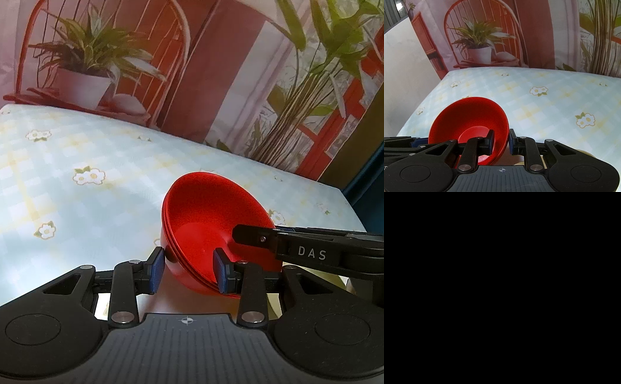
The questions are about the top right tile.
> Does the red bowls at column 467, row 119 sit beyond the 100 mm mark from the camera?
Yes.
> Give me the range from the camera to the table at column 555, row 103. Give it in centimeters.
25.6 cm from the camera.
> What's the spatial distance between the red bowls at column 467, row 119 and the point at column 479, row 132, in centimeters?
It's about 2.8 cm.
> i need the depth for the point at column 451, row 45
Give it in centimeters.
Looks like 58.9 cm.
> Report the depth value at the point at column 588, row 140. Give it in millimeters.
The depth is 170 mm.
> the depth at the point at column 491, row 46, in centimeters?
48.9 cm, roughly.
